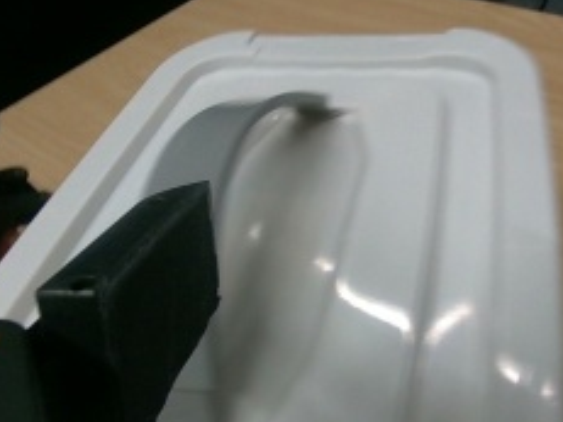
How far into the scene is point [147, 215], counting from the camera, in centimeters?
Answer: 8.5 cm.
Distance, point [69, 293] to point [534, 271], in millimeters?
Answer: 118 mm.
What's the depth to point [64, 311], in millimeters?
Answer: 67 mm.
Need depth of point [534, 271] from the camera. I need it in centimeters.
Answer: 13.7 cm.
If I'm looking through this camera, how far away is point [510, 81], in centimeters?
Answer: 18.6 cm.
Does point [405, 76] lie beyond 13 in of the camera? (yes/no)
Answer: No.
